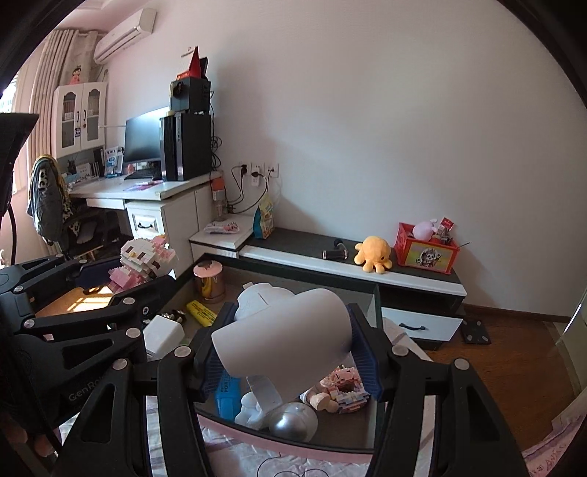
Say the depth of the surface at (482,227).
Close to 101.6 centimeters.
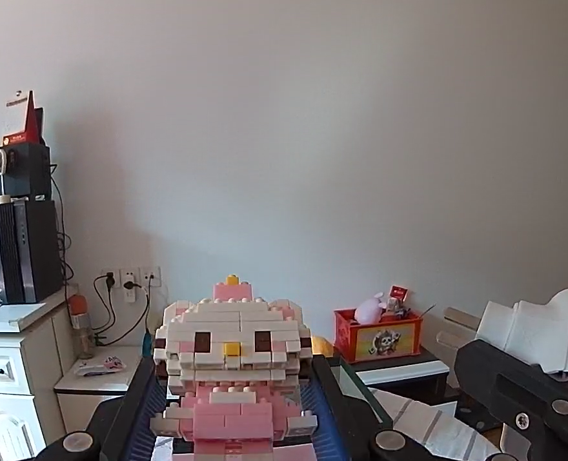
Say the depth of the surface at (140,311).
Close to 153.2 centimeters.
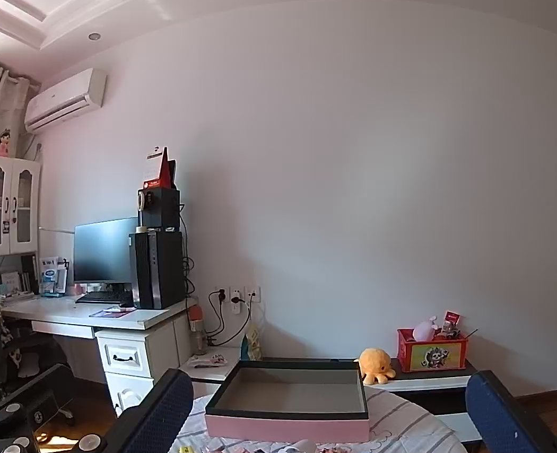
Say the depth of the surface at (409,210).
Close to 159.4 centimeters.
